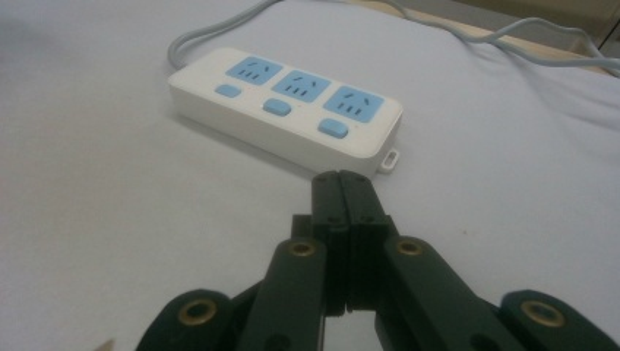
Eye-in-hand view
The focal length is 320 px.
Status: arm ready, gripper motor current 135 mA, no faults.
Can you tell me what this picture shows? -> A black robot gripper is pointed at a white power strip with blue sockets and switches, lying on a pale surface.
In this picture, how far from the camera is the spot at (537, 129)? -> About 26.3 cm
Compute the depth of the power strip at (284, 107) in camera coordinates. -> About 21.3 cm
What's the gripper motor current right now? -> The gripper motor current is 135 mA.
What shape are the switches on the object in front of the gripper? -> They are small rounded rectangles, almost oval.
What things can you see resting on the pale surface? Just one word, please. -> Electronics
How much farther into the scene does the spot at (366, 48) lie than the spot at (53, 224)? -> About 16.5 cm
